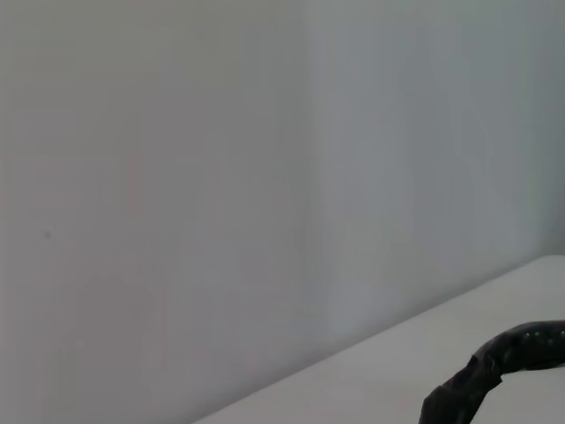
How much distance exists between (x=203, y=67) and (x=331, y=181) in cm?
16.8

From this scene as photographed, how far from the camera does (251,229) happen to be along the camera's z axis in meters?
0.494

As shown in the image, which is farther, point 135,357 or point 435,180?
point 435,180

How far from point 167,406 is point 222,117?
22.2 cm

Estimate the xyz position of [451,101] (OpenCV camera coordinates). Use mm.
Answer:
(180, -117, 660)

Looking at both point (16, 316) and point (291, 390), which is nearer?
point (16, 316)

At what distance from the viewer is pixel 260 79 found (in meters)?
0.478

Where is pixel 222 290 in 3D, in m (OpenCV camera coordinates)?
(-0.047, 0.063, 0.483)

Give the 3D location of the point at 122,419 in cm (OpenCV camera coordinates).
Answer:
(-11.4, 14.8, 43.6)

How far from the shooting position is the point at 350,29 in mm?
538

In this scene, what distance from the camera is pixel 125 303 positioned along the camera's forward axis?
1.392 feet

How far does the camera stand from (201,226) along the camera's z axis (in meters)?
0.460

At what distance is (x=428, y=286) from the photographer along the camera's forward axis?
0.683m

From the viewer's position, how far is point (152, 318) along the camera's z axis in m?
0.441

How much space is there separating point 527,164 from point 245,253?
1.512ft

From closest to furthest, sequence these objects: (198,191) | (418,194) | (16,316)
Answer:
(16,316) < (198,191) < (418,194)

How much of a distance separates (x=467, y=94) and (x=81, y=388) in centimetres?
49.5

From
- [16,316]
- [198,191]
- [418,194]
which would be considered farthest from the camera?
[418,194]

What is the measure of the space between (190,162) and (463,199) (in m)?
0.378

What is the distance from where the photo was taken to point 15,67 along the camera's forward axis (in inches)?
13.86

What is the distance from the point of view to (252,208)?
49.2cm

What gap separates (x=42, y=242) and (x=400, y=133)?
1.195ft
